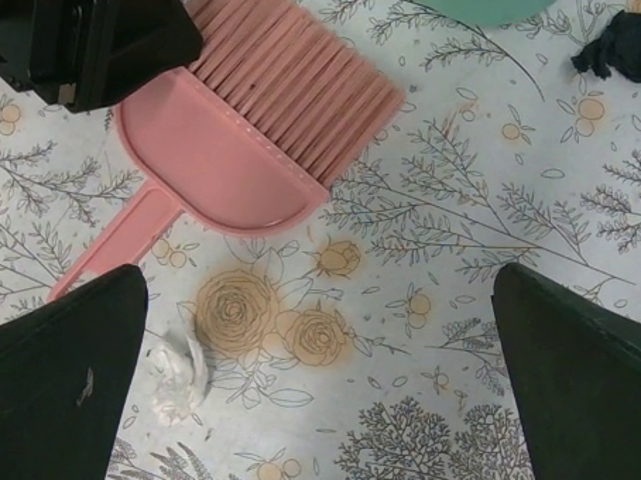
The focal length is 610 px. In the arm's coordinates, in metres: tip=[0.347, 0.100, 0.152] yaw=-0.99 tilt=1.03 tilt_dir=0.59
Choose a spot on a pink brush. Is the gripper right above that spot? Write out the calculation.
Pink brush: pixel (247, 126)
Where the gripper would land: (329, 288)
Gap right in the image: about -0.039 m
Gap up in the image: about 0.078 m
Image right, in the arm's axes = (cos(yaw), sin(yaw)) = (cos(-0.99), sin(-0.99)) = (0.549, -0.836)
Image up, in the arm's axes = (-sin(yaw), cos(yaw)) = (0.836, 0.549)
Move = gap right * image right + gap up * image up = -0.039 * (0.549, -0.836) + 0.078 * (0.836, 0.549) = (0.044, 0.075) m
Goal = tip + move = (0.347, 0.100) + (0.044, 0.075) = (0.391, 0.175) m
Distance to move = sqrt(0.044^2 + 0.075^2) = 0.087 m
Lined up (within 0.02 m)? 0.087 >= 0.02, so no
